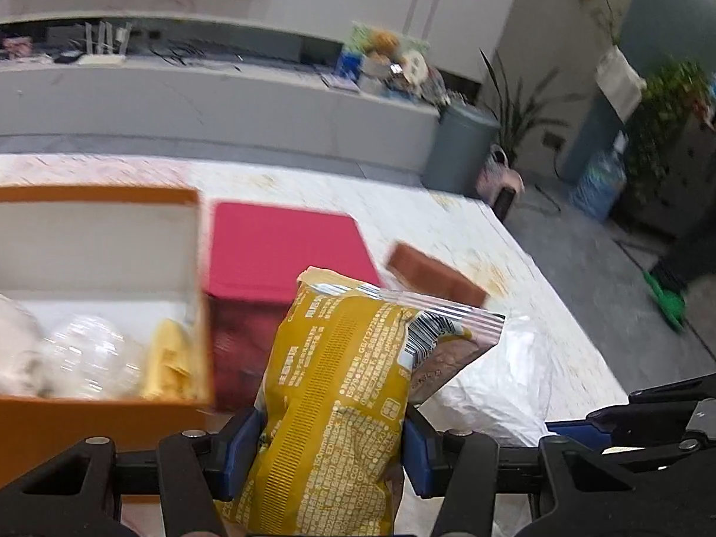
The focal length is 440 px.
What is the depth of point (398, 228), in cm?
60.7
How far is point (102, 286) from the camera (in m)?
0.36
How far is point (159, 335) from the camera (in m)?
0.32
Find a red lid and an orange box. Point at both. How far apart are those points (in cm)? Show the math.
Red lid: at (262, 246), depth ≈ 29.1 cm
Orange box: at (111, 252), depth ≈ 34.3 cm
Gap in the image plane ≈ 14.2 cm
Depth gap = 34.3 - 29.1 = 5.2 cm
Distance = √(gap in the image plane² + depth gap²) = √(14.2² + 5.2²) = 15.1 cm
